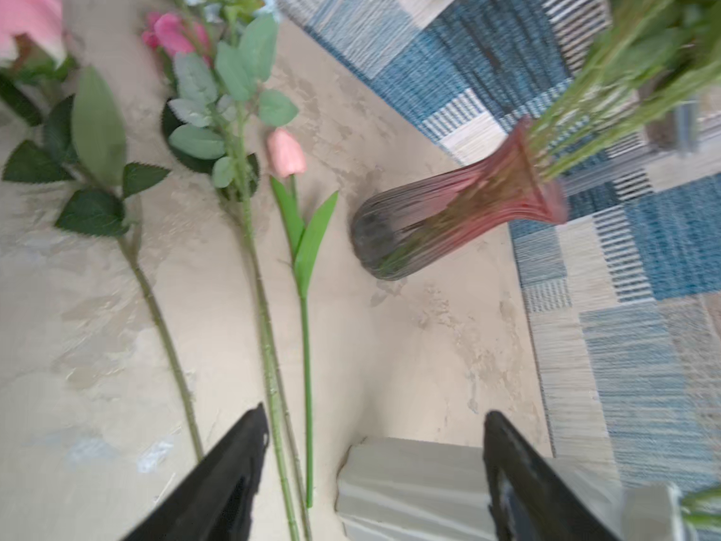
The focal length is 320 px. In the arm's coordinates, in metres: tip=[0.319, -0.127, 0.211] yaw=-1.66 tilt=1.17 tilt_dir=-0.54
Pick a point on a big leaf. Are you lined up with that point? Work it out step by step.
Big leaf: at (98, 132)
Spot straight below the gripper: (169, 434)
Offset right in the picture ≈ -0.099 m
Offset up in the picture ≈ 0.162 m
Picture right, in the arm's axes = (cos(yaw), sin(yaw)) = (cos(-1.66), sin(-1.66)) = (-0.089, -0.996)
Picture up, in the arm's axes = (-sin(yaw), cos(yaw)) = (0.996, -0.089)
Move = offset right × picture right + offset up × picture up = -0.099 × (-0.089, -0.996) + 0.162 × (0.996, -0.089) = (0.170, 0.084) m
New position = tip + move = (0.319, -0.127) + (0.170, 0.084) = (0.489, -0.043) m
Distance to move = √(0.170² + 0.084²) = 0.190 m
Lined up (within 0.02 m)? 0.190 ≥ 0.02, so no
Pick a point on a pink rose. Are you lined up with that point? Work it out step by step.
Pink rose: at (165, 34)
Spot straight below the gripper: (169, 434)
Offset right in the picture ≈ -0.092 m
Offset up in the picture ≈ 0.258 m
Picture right, in the arm's axes = (cos(yaw), sin(yaw)) = (cos(-1.66), sin(-1.66)) = (-0.089, -0.996)
Picture up, in the arm's axes = (-sin(yaw), cos(yaw)) = (0.996, -0.089)
Move = offset right × picture right + offset up × picture up = -0.092 × (-0.089, -0.996) + 0.258 × (0.996, -0.089) = (0.265, 0.069) m
New position = tip + move = (0.319, -0.127) + (0.265, 0.069) = (0.584, -0.058) m
Distance to move = √(0.265² + 0.069²) = 0.274 m
Lined up (within 0.02 m)? 0.274 ≥ 0.02, so no
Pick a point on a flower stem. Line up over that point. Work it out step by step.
Flower stem: at (124, 244)
Spot straight below the gripper: (169, 434)
Offset right in the picture ≈ -0.062 m
Offset up in the picture ≈ 0.108 m
Picture right, in the arm's axes = (cos(yaw), sin(yaw)) = (cos(-1.66), sin(-1.66)) = (-0.089, -0.996)
Picture up, in the arm's axes = (-sin(yaw), cos(yaw)) = (0.996, -0.089)
Move = offset right × picture right + offset up × picture up = -0.062 × (-0.089, -0.996) + 0.108 × (0.996, -0.089) = (0.113, 0.052) m
New position = tip + move = (0.319, -0.127) + (0.113, 0.052) = (0.432, -0.075) m
Distance to move = √(0.113² + 0.052²) = 0.124 m
Lined up before the move (within 0.02 m)? 0.124 ≥ 0.02, so no
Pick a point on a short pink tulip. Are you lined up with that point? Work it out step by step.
Short pink tulip: at (287, 158)
Spot straight below the gripper: (169, 434)
Offset right in the picture ≈ 0.028 m
Offset up in the picture ≈ 0.223 m
Picture right, in the arm's axes = (cos(yaw), sin(yaw)) = (cos(-1.66), sin(-1.66)) = (-0.089, -0.996)
Picture up, in the arm's axes = (-sin(yaw), cos(yaw)) = (0.996, -0.089)
Move = offset right × picture right + offset up × picture up = 0.028 × (-0.089, -0.996) + 0.223 × (0.996, -0.089) = (0.220, -0.048) m
New position = tip + move = (0.319, -0.127) + (0.220, -0.048) = (0.539, -0.175) m
Distance to move = √(0.220² + (-0.048)²) = 0.225 m
Lined up (within 0.02 m)? 0.225 ≥ 0.02, so no
